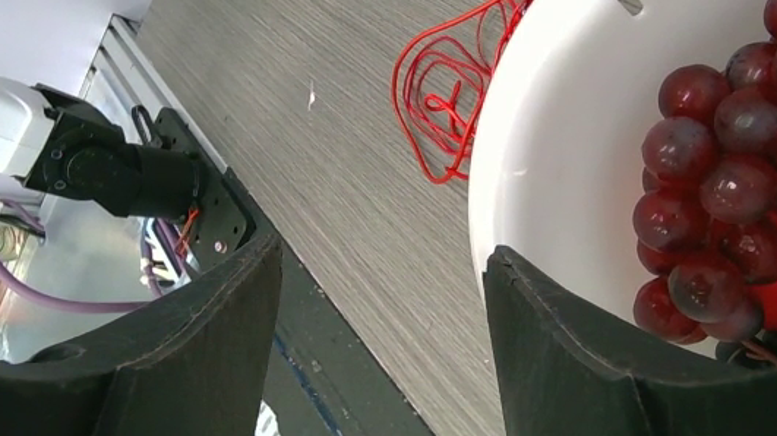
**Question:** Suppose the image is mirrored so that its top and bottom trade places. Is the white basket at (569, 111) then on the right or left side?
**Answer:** right

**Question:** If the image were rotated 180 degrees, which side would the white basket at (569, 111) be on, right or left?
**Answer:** left

